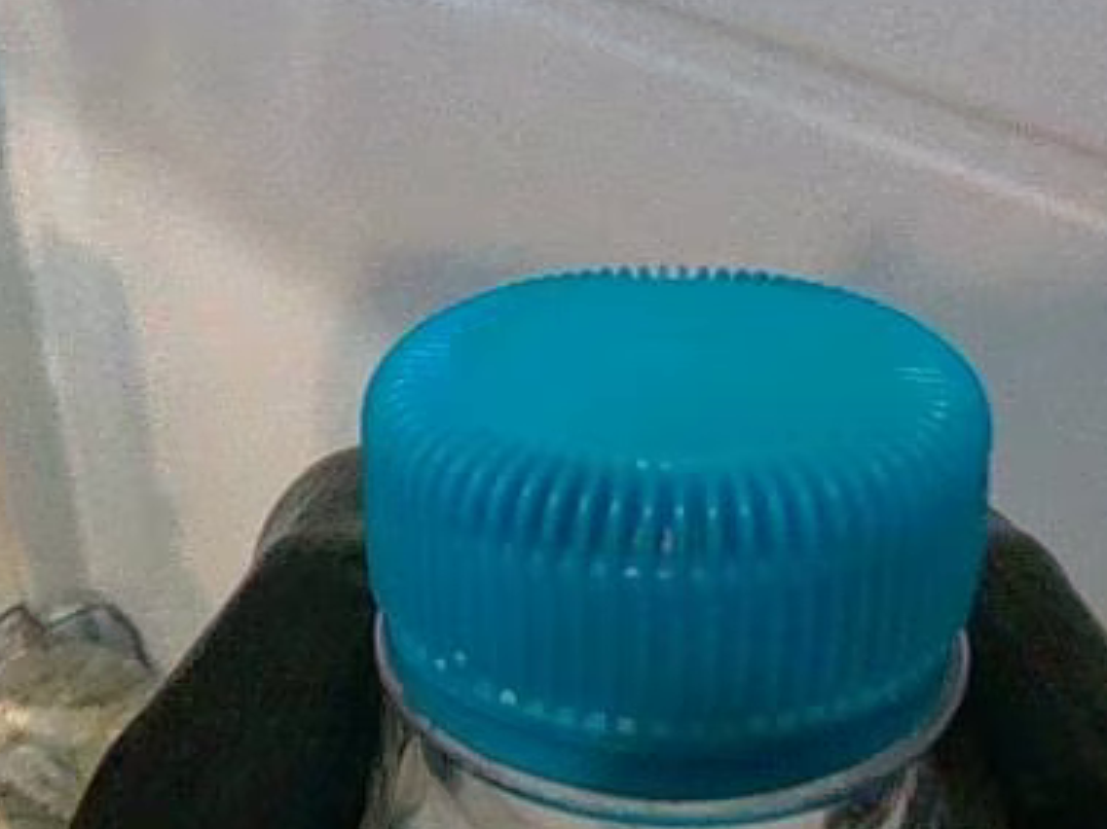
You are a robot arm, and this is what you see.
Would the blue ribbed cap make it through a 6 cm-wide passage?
Yes

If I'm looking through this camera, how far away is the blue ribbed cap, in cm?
Approximately 5.6 cm

